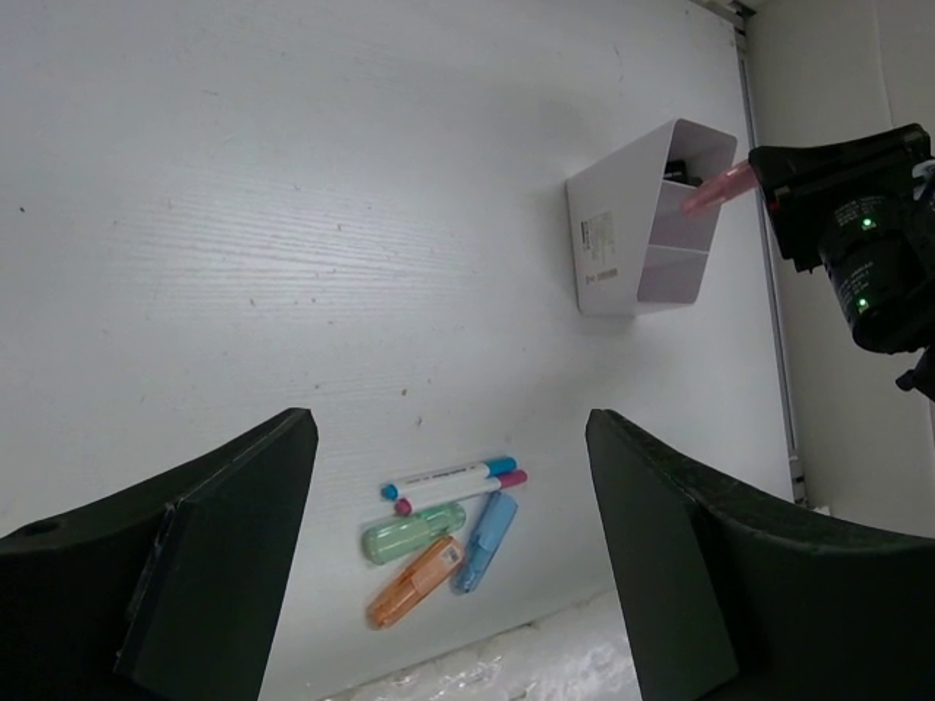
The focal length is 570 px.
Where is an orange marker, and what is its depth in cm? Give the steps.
Location: (440, 561)
Edge pixels: (371, 622), (459, 544)
Size in pixels = √((459 − 371)² + (622 − 544)²) = 118 px
Actual size ≈ 8.6 cm
Distance from the camera = focal length × actual size / size in pixels = 570 × 8.6 / 118 = 41.5 cm
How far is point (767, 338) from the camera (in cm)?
75.9
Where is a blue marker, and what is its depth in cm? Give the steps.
Location: (494, 522)
Edge pixels: (460, 592), (507, 495)
Size in pixels = √((507 − 460)² + (592 − 495)²) = 108 px
Actual size ≈ 8.5 cm
Distance from the camera = focal length × actual size / size in pixels = 570 × 8.5 / 108 = 44.9 cm
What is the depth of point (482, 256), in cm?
50.6
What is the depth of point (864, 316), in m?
0.344
